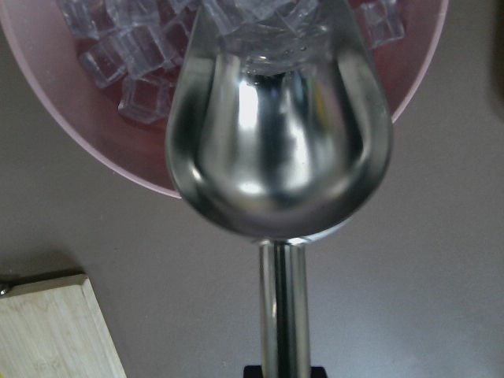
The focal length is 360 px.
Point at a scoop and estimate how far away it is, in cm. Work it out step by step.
Location: (277, 155)
Opposite edges: (178, 189), (373, 189)
Apparent span = 373 - 178 = 195 px
True span ≈ 6.9 cm
Distance from the camera = focal length * true span / apparent span = 360 * 6.9 / 195 = 12.7 cm
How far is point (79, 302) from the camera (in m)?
0.293
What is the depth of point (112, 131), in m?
0.218
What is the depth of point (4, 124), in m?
0.254
